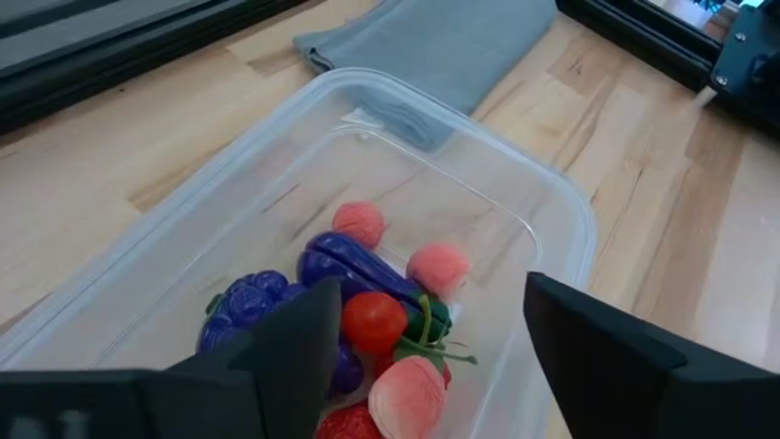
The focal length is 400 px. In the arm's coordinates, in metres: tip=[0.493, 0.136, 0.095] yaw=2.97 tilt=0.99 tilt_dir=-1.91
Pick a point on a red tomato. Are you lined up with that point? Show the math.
Red tomato: at (374, 321)
Going straight down, the gripper lands at: (388, 350)
Gap right in the picture ≈ -0.007 m
Gap up in the picture ≈ 0.009 m
Picture right, in the arm's axes = (cos(yaw), sin(yaw)) = (cos(2.97), sin(2.97)) = (-0.985, 0.171)
Picture up, in the arm's axes = (-sin(yaw), cos(yaw)) = (-0.171, -0.985)
Move = gap right × picture right + gap up × picture up = -0.007 × (-0.985, 0.171) + 0.009 × (-0.171, -0.985) = (0.005, -0.010) m
Goal = tip + move = (0.493, 0.136) + (0.005, -0.010) = (0.498, 0.126) m
Distance to move = √(0.005² + (-0.010)²) = 0.011 m
Lined up (within 0.02 m)? 0.011 < 0.02, so yes
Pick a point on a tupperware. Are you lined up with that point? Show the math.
Tupperware: at (467, 194)
Going straight down, the gripper lands at: (388, 350)
Gap right in the picture ≈ 0.057 m
Gap up in the picture ≈ 0.113 m
Picture right, in the arm's axes = (cos(yaw), sin(yaw)) = (cos(2.97), sin(2.97)) = (-0.985, 0.171)
Picture up, in the arm's axes = (-sin(yaw), cos(yaw)) = (-0.171, -0.985)
Move = gap right × picture right + gap up × picture up = 0.057 × (-0.985, 0.171) + 0.113 × (-0.171, -0.985) = (-0.075, -0.102) m
Goal = tip + move = (0.493, 0.136) + (-0.075, -0.102) = (0.418, 0.034) m
Distance to move = √((-0.075)² + (-0.102)²) = 0.127 m
Lined up (within 0.02 m)? 0.127 ≥ 0.02, so no
